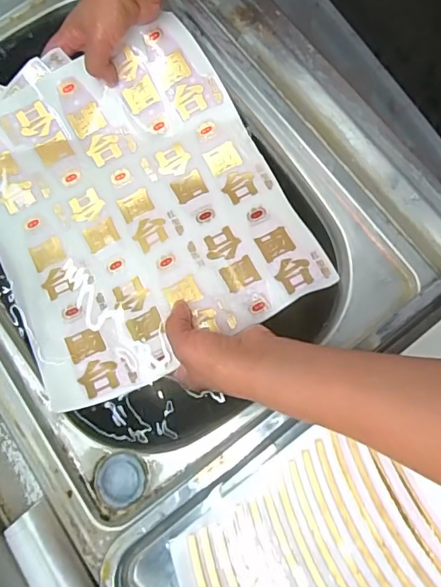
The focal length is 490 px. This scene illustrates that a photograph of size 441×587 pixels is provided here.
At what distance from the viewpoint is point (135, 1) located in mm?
378

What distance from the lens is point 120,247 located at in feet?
1.509

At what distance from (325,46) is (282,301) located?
76.3 centimetres

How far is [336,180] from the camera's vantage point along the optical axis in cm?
42.6

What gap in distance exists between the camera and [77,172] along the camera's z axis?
1.518ft

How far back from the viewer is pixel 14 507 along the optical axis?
0.432 metres

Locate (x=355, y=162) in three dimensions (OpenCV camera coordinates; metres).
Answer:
(0.120, -0.119, 0.432)

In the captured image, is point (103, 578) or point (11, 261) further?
point (11, 261)

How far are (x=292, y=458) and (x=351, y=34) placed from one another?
839 millimetres

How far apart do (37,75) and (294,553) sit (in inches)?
17.93

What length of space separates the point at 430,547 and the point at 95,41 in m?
0.483

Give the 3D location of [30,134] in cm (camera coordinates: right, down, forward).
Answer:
(-18.5, -15.5, 44.8)

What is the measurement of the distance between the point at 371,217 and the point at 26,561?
395 mm

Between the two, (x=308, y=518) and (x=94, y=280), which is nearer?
(x=308, y=518)

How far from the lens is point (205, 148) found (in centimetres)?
46.5

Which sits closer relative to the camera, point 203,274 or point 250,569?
point 250,569

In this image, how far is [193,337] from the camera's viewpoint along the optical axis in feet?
1.308

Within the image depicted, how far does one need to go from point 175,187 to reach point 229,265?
95mm

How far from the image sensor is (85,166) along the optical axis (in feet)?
1.518

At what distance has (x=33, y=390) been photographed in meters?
0.413

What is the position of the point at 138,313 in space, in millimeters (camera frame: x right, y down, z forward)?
(-75, 16, 445)
